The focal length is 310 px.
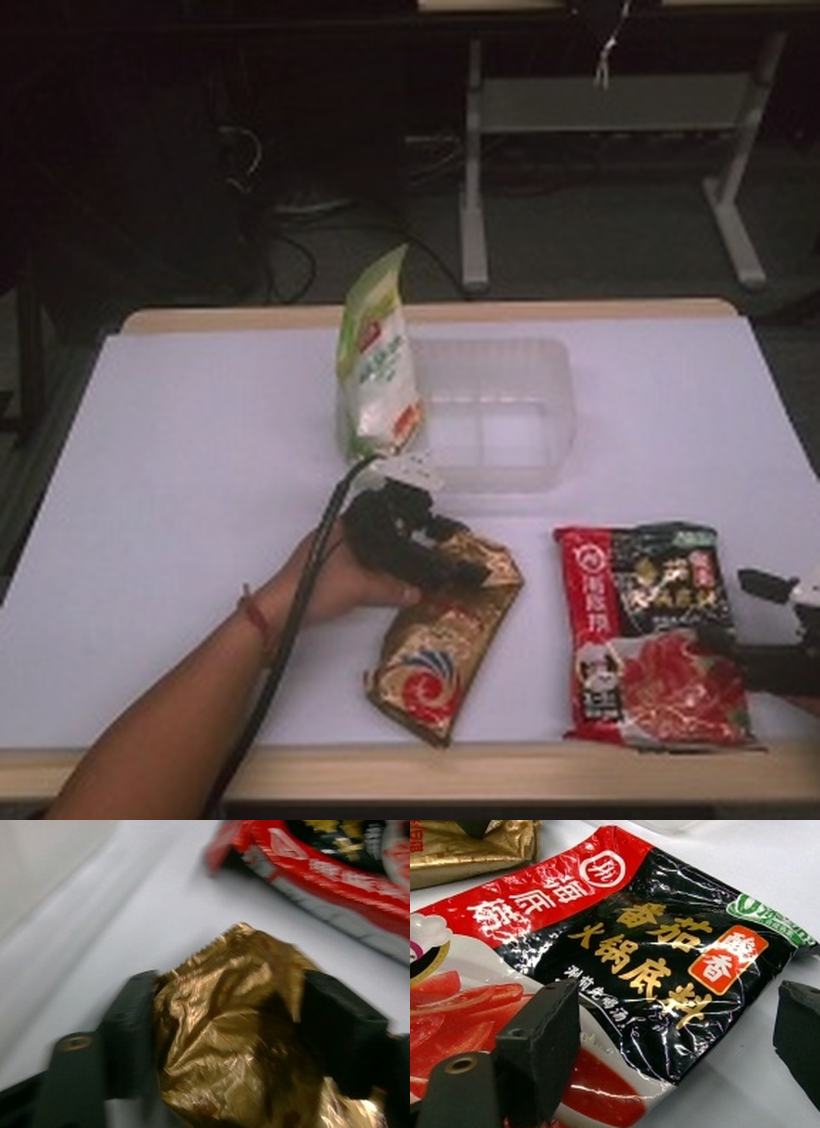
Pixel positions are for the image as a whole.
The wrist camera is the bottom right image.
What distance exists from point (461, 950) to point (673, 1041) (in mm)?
99

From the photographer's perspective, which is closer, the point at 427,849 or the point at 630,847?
the point at 630,847

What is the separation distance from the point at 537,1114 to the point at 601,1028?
0.05 meters

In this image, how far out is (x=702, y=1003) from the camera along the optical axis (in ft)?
0.37

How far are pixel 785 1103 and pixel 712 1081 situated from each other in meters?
0.03

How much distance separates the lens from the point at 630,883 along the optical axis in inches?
6.80

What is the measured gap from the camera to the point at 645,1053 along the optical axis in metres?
0.10

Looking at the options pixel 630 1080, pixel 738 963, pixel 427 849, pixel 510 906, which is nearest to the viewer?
pixel 630 1080

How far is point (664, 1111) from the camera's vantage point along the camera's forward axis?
0.12m

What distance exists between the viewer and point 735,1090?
11.8 cm

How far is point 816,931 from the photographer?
16.9 centimetres

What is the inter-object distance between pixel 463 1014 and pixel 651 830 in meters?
0.21

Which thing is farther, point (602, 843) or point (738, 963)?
point (602, 843)

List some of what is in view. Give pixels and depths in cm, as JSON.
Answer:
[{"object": "gold packet", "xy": [425, 847], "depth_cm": 21.1}]

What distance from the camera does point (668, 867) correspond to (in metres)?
0.17

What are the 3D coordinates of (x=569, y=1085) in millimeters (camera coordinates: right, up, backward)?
(-13, -34, -95)

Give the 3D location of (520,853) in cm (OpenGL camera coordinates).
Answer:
(-6.4, 8.3, -22.1)

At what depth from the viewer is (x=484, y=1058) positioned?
0.210 feet
